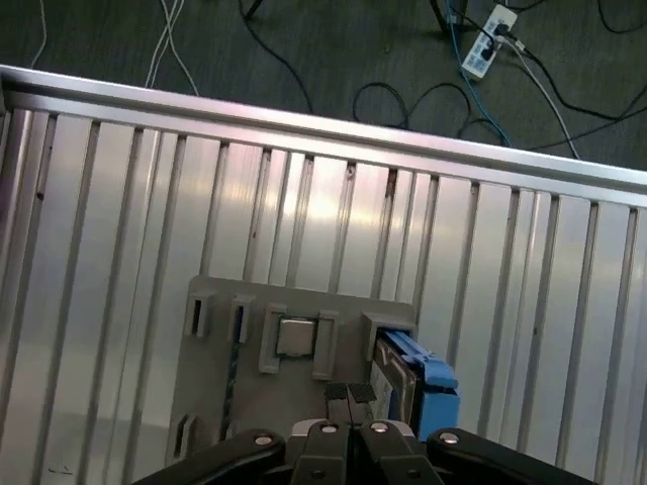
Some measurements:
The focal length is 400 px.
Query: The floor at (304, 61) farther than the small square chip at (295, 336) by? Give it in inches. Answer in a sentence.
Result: The floor at (304, 61) is 34.1 inches farther back.
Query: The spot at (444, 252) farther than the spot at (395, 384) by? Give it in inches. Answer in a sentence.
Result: The spot at (444, 252) is 5.0 inches farther back.
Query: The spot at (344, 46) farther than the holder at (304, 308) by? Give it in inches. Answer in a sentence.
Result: The spot at (344, 46) is 33.9 inches farther back.
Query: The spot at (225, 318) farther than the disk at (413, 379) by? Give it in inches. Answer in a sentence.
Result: The spot at (225, 318) is 5.4 inches farther back.
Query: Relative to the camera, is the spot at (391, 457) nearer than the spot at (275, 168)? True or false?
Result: True.
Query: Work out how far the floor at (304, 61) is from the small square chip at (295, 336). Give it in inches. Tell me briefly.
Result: ~42.6 inches
